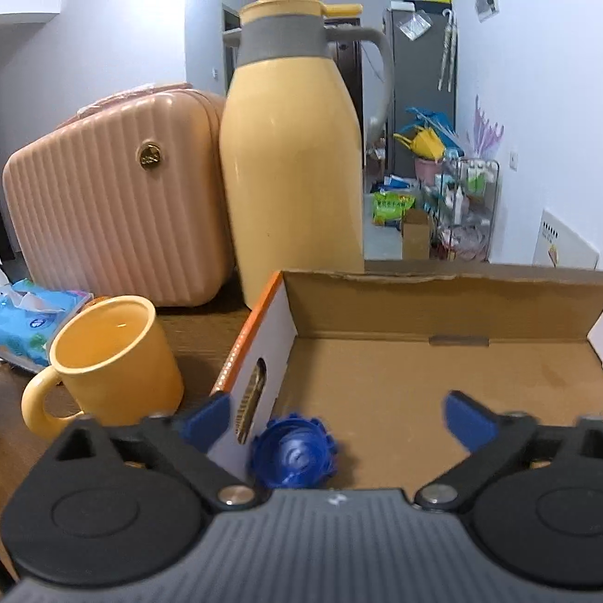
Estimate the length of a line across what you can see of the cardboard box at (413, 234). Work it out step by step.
True size ≈ 17.6 cm
Endpoints: (401, 234), (431, 234)
Apparent size = 431 − 401 = 30 px
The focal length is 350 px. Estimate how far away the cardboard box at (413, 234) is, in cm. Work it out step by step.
Depth = focal length × true size ÷ apparent size = 350 × 17.6 ÷ 30 = 205.3 cm
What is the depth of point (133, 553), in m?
0.038
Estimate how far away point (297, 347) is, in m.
0.312
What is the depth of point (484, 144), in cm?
184.4
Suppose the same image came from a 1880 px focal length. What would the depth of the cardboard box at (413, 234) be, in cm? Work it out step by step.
Depth = focal length × true size ÷ apparent size = 1880 × 17.6 ÷ 30 = 1102.9 cm
